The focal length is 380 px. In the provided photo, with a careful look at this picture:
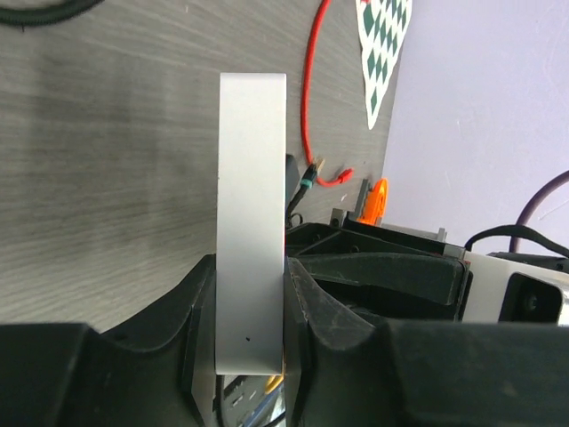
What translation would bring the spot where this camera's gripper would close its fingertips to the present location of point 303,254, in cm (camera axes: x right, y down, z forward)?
(2.6, 0.6, 8.1)

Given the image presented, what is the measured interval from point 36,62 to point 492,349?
0.173 meters

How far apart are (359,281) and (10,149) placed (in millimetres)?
174

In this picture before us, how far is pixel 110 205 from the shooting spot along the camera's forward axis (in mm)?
190

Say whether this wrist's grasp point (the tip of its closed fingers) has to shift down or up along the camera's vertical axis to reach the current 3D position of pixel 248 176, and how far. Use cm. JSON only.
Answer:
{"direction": "up", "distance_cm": 3.1}

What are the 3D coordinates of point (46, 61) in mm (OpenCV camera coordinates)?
(-96, -61, 146)

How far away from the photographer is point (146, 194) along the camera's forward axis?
0.211 m

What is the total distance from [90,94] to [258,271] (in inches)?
4.60

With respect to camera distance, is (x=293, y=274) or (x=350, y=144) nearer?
(x=293, y=274)

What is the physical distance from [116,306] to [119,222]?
0.156ft

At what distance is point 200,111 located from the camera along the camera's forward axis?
24.2 cm

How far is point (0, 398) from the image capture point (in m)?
0.028

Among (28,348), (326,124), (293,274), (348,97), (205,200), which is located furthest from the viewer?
(348,97)

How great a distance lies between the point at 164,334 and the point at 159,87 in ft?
0.559

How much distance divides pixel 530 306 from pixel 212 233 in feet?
0.638

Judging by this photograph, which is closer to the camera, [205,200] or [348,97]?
[205,200]

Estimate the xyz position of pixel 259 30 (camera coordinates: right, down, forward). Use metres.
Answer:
(-0.020, -0.138, 0.289)

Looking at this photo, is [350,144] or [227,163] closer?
[227,163]

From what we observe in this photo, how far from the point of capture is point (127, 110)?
188mm

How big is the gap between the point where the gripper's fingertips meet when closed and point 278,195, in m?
0.037

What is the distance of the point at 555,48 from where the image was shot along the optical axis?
74.1cm

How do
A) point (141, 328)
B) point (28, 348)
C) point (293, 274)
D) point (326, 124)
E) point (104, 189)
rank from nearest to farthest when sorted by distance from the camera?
point (28, 348), point (141, 328), point (293, 274), point (104, 189), point (326, 124)

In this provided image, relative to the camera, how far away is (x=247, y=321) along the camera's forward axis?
0.120m

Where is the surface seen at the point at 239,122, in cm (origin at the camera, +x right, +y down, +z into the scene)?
(-1.5, -3.0, 12.4)

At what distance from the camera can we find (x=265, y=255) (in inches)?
4.83

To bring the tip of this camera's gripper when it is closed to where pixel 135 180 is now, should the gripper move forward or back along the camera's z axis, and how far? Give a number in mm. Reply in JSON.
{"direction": "forward", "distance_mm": 53}

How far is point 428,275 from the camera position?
0.681 ft
